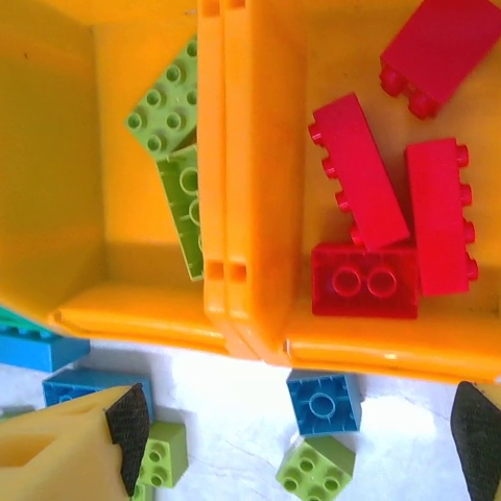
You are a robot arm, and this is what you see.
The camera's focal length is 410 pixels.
If you cut out the red lego located at (447, 37) and the blue lego located at (326, 397) and pasted them in a row keeping their left-to-right order, which would be leftmost, the blue lego located at (326, 397) or the red lego located at (447, 37)?
the blue lego
If the camera panned right, would the blue lego located at (326, 397)'s distance from the centre of the view grow?
no
To spot the red lego located at (447, 37) near the end of an edge-to-edge sweep of the photo, should the sweep begin at the right or left edge?
left
